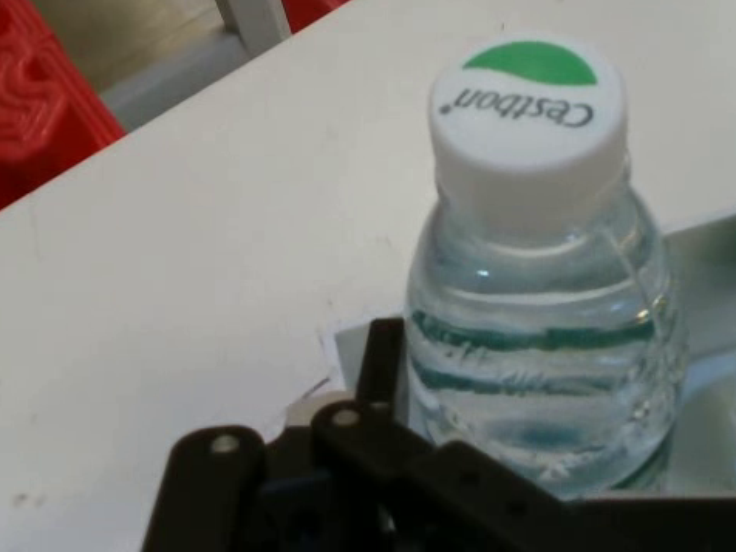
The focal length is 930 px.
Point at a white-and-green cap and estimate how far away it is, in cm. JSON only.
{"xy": [528, 118], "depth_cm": 14.8}
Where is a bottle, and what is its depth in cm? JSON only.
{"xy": [546, 334], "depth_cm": 17.0}
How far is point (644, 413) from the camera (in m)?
0.191
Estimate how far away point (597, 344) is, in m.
0.174
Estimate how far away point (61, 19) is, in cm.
142.0
